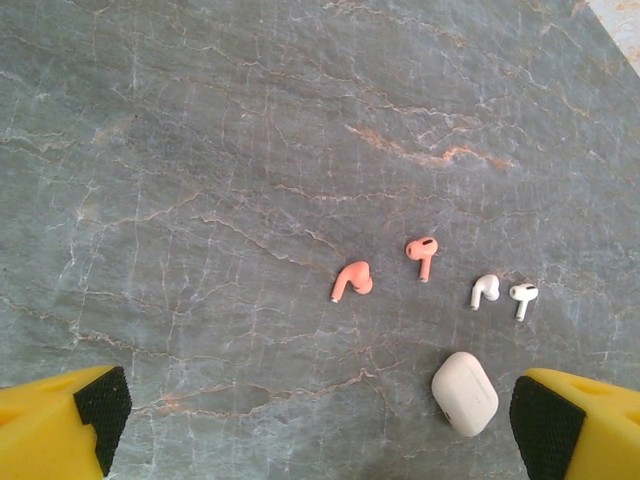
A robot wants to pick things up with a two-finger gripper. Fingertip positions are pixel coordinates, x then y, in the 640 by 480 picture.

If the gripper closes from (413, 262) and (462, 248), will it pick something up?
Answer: No

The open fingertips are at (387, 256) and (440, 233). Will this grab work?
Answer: Yes

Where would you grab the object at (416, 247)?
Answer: [[403, 279], [428, 229]]

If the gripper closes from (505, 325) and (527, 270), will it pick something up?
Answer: Yes

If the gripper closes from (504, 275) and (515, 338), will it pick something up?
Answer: No

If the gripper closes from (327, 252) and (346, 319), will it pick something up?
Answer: No

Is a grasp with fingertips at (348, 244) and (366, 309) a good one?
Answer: Yes

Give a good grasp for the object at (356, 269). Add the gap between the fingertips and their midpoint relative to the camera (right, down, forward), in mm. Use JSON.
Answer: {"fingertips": [[350, 247], [361, 308]], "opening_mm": 42, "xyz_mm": [27, 25, 263]}

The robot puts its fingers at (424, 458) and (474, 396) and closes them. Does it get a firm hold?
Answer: No

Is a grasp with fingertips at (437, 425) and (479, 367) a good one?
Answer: Yes

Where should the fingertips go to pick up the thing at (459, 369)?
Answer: [[456, 338], [458, 444]]

